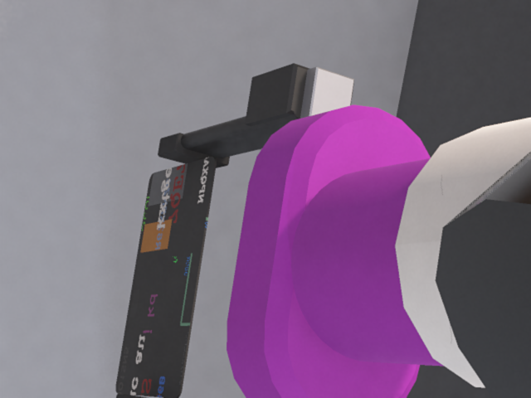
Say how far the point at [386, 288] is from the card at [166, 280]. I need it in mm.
about 170 mm
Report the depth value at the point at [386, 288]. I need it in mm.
about 282 mm
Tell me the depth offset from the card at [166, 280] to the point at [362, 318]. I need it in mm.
about -144 mm
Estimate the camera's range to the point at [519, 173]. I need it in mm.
about 204 mm
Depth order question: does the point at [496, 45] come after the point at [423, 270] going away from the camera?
yes
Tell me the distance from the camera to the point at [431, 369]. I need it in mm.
about 966 mm
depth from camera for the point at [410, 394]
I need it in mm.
about 1040 mm
